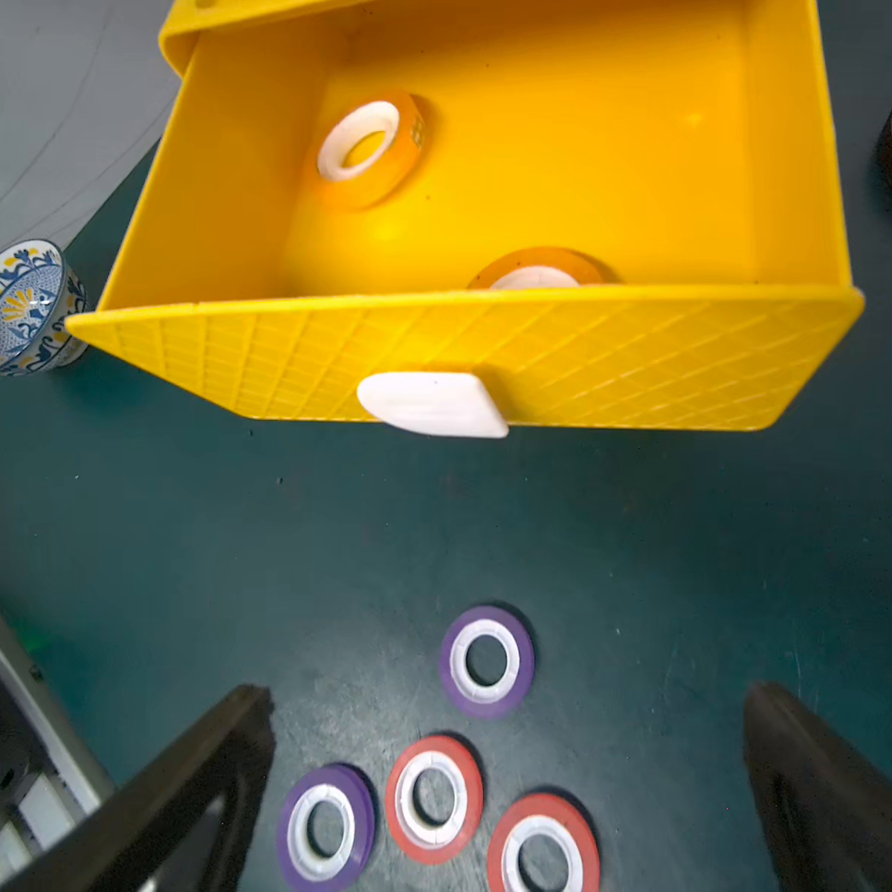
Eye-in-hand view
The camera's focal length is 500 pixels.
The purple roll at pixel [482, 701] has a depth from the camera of 27.3 cm.
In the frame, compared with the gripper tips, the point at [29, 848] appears lower.
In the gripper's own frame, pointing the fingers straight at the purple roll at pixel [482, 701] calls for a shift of 0.8 cm to the left and 15.4 cm down.
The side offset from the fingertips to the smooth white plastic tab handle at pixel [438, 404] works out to 1.7 cm to the left.
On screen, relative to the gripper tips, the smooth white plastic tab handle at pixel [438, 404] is higher.
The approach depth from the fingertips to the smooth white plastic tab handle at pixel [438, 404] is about 5.2 cm.
